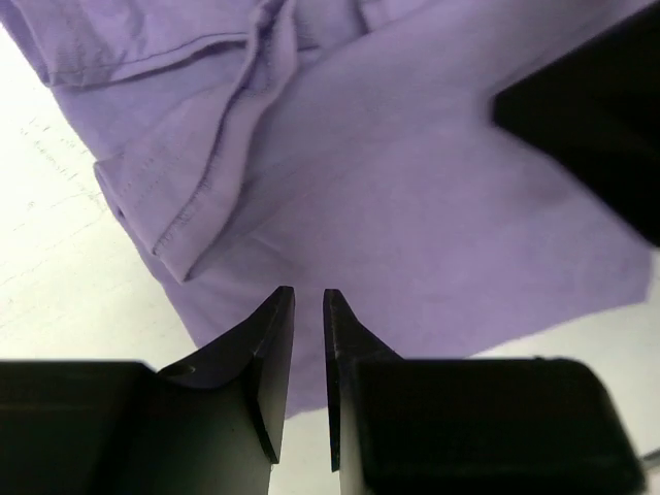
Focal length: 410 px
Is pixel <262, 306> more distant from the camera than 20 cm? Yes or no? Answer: No.
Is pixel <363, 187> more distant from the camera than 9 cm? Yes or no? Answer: Yes.
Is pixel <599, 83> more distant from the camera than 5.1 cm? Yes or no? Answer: Yes.
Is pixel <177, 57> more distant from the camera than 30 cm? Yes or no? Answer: No.
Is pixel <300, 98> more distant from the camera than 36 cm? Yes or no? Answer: No.
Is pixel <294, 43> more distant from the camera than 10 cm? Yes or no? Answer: Yes.
